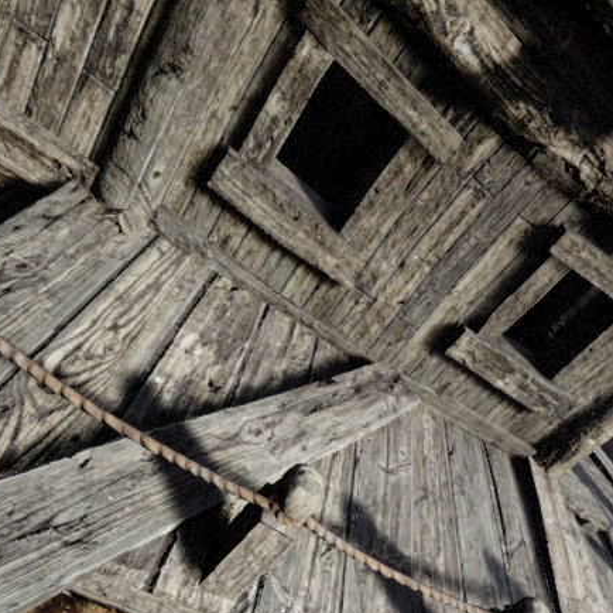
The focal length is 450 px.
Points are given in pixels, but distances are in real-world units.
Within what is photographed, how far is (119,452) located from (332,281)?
2.15 meters

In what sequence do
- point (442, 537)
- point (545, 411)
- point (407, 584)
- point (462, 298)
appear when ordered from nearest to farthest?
point (407, 584)
point (442, 537)
point (462, 298)
point (545, 411)

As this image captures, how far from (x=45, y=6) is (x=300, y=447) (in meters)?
3.20

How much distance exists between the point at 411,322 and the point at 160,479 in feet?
7.98

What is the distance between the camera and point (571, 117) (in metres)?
2.90

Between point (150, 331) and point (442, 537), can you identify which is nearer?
point (150, 331)

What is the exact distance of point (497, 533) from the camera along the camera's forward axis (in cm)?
368

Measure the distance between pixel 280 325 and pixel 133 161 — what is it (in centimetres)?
162

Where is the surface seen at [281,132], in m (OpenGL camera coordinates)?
(-0.16, 1.23, -3.24)

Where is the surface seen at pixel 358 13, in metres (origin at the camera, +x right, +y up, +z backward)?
(0.34, 1.87, -2.91)

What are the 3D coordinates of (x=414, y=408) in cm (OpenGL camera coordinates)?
(103, -97, -418)

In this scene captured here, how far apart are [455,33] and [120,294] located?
2.68 meters

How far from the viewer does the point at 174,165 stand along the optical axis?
11.2 ft

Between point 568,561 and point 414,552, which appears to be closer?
point 414,552

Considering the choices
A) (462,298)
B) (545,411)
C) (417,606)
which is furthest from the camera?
(545,411)

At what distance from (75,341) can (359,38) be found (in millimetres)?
2516

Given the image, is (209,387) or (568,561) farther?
(568,561)

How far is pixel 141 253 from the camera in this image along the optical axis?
11.3 feet

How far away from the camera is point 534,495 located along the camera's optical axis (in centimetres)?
423

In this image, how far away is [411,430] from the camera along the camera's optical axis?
3.80 metres

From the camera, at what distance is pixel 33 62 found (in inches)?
125

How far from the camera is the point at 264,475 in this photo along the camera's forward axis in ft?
8.65

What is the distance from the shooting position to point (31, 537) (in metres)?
1.85
